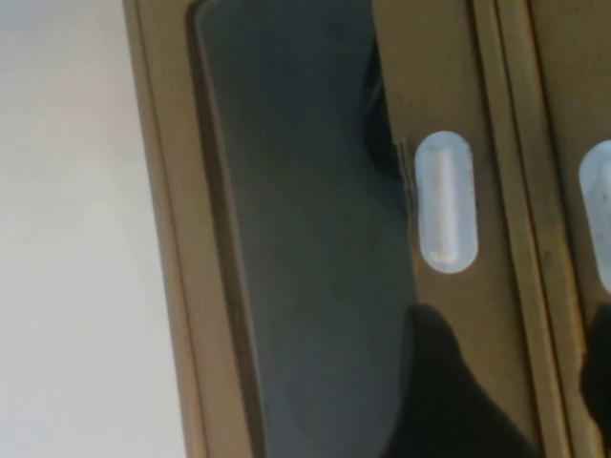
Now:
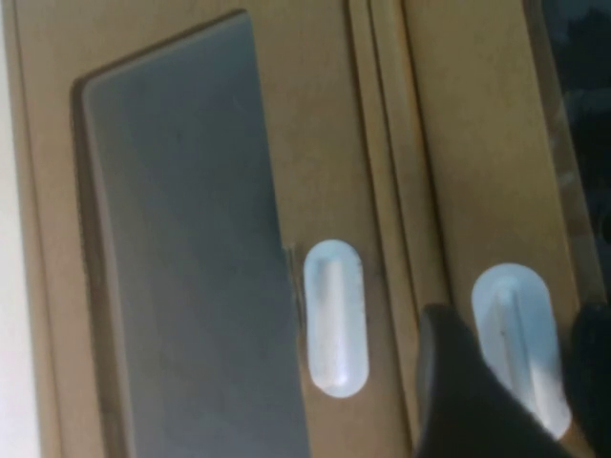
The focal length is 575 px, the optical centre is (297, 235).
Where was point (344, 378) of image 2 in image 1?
[453, 256]
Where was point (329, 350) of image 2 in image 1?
[441, 230]
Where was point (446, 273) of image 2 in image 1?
[555, 153]
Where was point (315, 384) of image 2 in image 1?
[426, 262]
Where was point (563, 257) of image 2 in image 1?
out of view
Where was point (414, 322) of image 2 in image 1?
[523, 199]
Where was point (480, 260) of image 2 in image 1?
[590, 137]
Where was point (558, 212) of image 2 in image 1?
out of view
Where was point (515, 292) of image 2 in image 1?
out of view
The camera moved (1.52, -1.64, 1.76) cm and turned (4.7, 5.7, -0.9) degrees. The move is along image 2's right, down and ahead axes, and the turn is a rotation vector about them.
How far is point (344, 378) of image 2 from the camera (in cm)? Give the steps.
Same point in image 1: (453, 256)
Lens distortion: small
Without the rotation = (453, 256) rotated by (-4.7, -5.7, 0.9) degrees = (393, 305)
Shift in y = 305 - 378 = -73 px
Pixels from centre = 305 - 235 = 70 px
Depth = (focal length * move down - pixels from centre * move ahead) / shift = (575 * (-1.64) - 70 * 1.76) / (-73) = (-943 - 123.2) / (-73) = -1066.2 / (-73) = 14.6 cm
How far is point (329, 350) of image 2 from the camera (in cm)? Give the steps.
Same point in image 1: (441, 230)
Lens distortion: small
Without the rotation = (441, 230) rotated by (-4.7, -5.7, 0.9) degrees = (381, 279)
Shift in y = 279 - 350 = -71 px
Pixels from centre = 279 - 235 = 44 px
Depth = (focal length * move down - pixels from centre * move ahead) / shift = (575 * (-1.64) - 44 * 1.76) / (-71) = (-943 - 77.44) / (-71) = -1020.44 / (-71) = 14.4 cm
